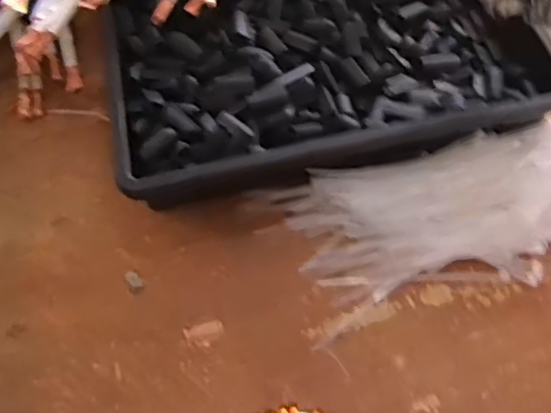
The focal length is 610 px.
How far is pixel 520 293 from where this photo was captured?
474 mm

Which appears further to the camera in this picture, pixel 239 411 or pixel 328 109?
pixel 328 109

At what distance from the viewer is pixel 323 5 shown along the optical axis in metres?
0.552

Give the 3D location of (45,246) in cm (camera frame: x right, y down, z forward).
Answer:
(-17.7, 2.8, 49.3)

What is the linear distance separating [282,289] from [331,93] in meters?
0.167

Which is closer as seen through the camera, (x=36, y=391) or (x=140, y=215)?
(x=36, y=391)

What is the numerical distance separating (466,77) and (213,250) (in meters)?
0.263

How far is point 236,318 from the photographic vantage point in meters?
0.471

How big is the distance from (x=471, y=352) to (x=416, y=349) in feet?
0.130

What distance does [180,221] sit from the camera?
501 mm

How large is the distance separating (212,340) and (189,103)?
0.183 metres

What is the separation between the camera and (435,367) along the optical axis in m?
0.451

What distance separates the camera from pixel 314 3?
549 mm

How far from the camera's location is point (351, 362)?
454 millimetres

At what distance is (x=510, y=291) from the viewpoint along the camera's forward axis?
476mm

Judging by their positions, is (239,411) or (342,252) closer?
(239,411)

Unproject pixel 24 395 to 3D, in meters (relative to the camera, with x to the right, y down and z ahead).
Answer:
(-0.167, 0.123, 0.441)

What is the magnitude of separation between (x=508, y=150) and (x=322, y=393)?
23.9cm

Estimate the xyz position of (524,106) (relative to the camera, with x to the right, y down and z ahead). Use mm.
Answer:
(201, -81, 481)

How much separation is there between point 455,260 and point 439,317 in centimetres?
4.5

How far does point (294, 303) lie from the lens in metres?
0.474
